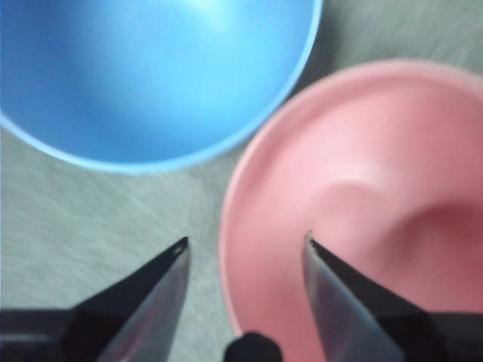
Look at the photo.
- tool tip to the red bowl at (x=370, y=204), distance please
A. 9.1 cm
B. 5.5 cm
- A
